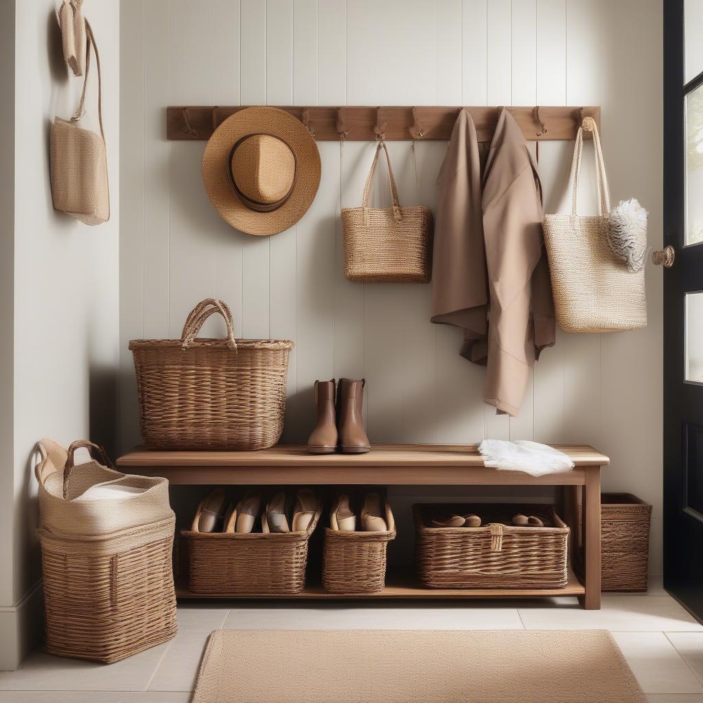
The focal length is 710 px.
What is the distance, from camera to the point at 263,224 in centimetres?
251

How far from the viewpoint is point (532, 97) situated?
2.54m

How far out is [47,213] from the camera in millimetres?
1976

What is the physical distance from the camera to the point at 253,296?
101 inches

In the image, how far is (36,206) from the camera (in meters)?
1.91

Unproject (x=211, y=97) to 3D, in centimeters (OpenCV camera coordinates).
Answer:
(-50, -92, 255)

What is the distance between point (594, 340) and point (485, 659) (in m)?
1.21

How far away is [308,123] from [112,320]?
0.99 meters

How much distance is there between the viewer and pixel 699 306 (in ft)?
7.34

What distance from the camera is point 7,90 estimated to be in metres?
1.79

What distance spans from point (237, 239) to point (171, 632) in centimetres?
133

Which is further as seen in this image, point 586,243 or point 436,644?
point 586,243

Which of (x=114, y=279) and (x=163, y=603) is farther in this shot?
(x=114, y=279)

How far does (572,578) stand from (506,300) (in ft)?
3.08

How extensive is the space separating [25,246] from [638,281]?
6.09 ft

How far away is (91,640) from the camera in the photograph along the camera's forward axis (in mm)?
1813

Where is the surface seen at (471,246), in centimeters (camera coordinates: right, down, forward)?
(41, -36, 239)

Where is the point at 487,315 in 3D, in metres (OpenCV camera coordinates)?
(0.47, -0.12, 2.42)

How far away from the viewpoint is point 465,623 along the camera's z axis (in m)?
2.10

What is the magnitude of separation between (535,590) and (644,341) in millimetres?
966

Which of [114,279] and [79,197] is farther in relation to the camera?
[114,279]
